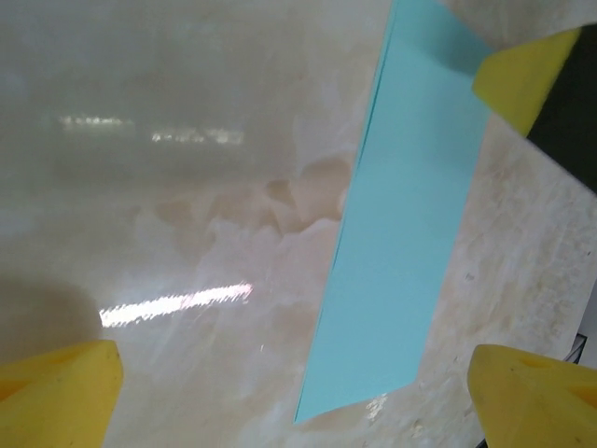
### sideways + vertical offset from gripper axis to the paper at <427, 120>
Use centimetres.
right: 6.0 centimetres, then up: 4.2 centimetres

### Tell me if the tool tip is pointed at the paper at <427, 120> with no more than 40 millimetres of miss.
no

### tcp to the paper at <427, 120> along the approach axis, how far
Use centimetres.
10.3 centimetres

